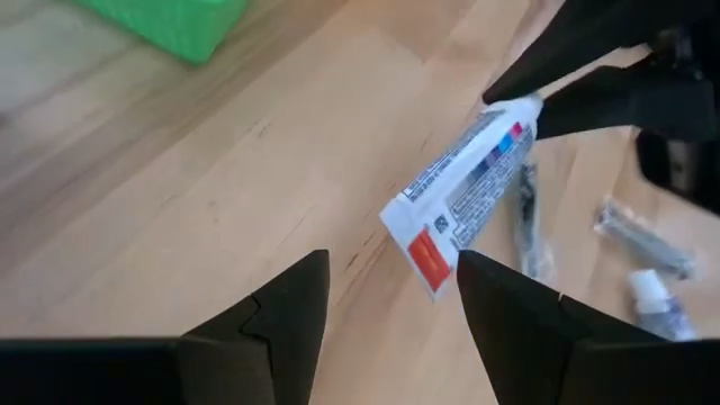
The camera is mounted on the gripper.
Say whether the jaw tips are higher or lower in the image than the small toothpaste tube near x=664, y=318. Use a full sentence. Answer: In the image, the jaw tips appear higher than the small toothpaste tube near x=664, y=318.
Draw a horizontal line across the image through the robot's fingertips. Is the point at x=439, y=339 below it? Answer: Yes.
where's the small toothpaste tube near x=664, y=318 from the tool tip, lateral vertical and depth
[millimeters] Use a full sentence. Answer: Using the gripper's own axes, the move from the fingertips to the small toothpaste tube near x=664, y=318 is 186 mm right, 94 mm down and 100 mm forward.
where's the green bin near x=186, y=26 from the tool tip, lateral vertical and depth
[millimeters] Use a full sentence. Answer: Using the gripper's own axes, the move from the fingertips to the green bin near x=186, y=26 is 87 mm left, 75 mm up and 78 mm forward.
